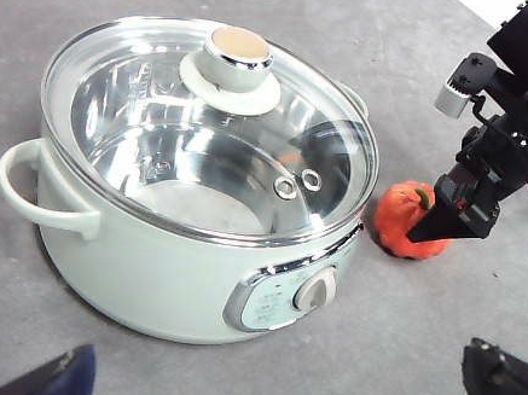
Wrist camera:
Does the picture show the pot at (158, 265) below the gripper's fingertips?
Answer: no
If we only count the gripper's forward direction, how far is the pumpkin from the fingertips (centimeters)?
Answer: approx. 39.1 centimeters
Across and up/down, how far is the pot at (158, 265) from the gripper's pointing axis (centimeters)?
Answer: 7.6 centimeters left and 5.7 centimeters down
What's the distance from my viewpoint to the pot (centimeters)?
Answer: approx. 34.1 centimeters
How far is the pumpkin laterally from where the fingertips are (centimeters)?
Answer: 11.8 centimeters right
